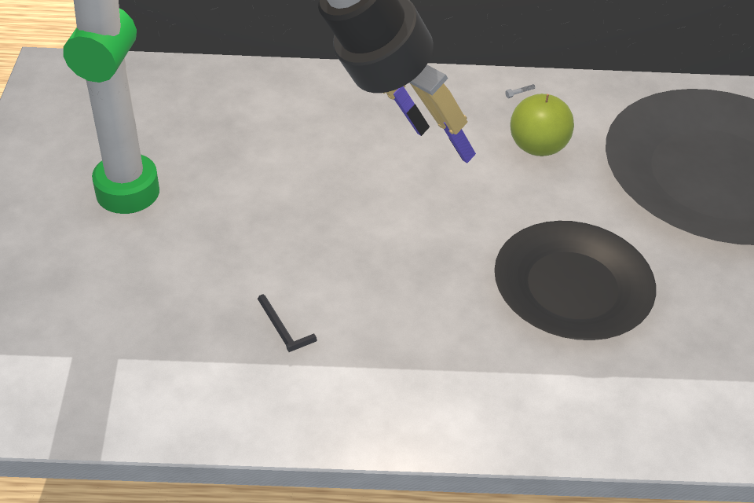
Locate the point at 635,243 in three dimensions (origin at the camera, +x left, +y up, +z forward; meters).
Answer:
(-0.277, 0.009, 1.124)

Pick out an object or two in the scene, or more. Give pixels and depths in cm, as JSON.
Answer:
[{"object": "hex key", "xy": [282, 329], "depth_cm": 101.4}, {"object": "plate", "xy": [575, 280], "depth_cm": 107.8}]

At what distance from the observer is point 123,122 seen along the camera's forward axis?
3.464 feet

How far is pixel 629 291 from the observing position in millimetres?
1064

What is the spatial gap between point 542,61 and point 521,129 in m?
0.56

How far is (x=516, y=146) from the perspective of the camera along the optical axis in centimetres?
122.7

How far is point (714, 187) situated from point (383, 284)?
404mm

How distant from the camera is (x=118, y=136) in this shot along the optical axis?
1064 mm

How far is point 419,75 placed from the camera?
0.89 m

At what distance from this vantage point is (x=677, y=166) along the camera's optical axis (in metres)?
1.21

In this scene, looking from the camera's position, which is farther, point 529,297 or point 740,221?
point 740,221

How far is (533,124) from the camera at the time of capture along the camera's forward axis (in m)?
1.17

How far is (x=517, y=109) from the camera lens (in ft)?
3.91

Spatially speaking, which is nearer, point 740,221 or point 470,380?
point 470,380

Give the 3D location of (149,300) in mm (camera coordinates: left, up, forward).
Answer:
(226, -49, 1044)

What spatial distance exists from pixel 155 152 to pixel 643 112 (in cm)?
57.4

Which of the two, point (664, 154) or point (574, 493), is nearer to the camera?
point (574, 493)

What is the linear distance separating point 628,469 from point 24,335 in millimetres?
576
